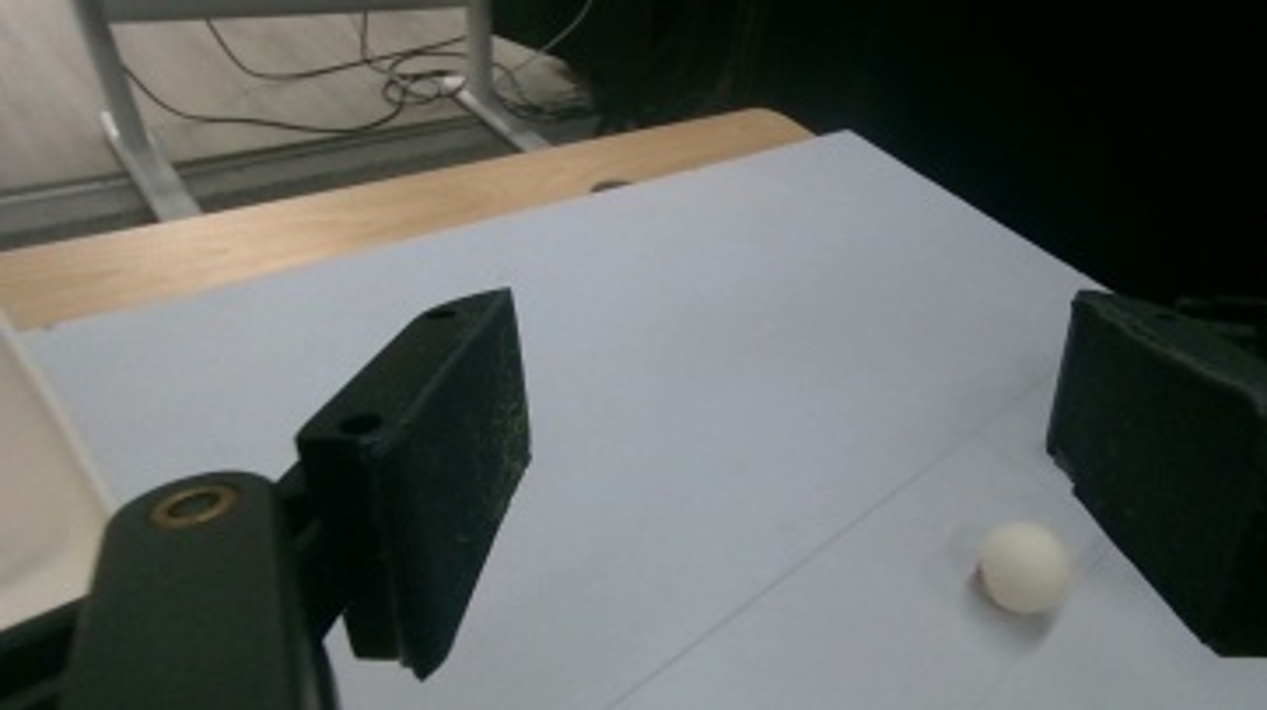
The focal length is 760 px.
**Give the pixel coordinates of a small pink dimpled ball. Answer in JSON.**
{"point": null}

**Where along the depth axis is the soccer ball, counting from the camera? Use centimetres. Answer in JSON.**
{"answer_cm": null}

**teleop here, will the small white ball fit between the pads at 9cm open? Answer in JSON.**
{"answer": true}

